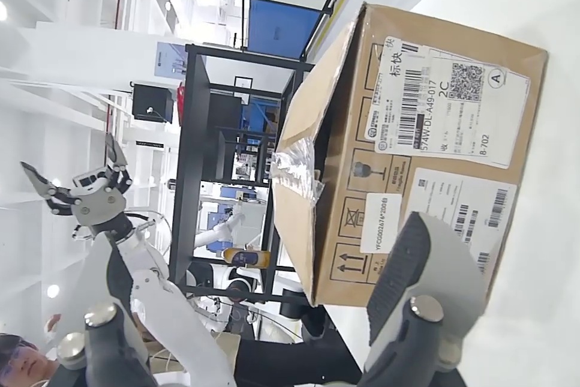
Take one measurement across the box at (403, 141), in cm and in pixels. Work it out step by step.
Real size ~ 23.8 cm
Edges: (362, 305), (435, 19)
Apparent size = sqrt((435 - 362)**2 + (305 - 19)**2) = 295 px
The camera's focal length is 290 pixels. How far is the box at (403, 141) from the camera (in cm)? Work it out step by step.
Depth = focal length * real size / apparent size = 290 * 23.8 / 295 = 23.4 cm
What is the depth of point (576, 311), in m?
0.184
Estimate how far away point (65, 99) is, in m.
4.282
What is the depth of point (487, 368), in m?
0.252
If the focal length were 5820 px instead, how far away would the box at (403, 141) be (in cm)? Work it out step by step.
Depth = focal length * real size / apparent size = 5820 * 23.8 / 295 = 469.5 cm
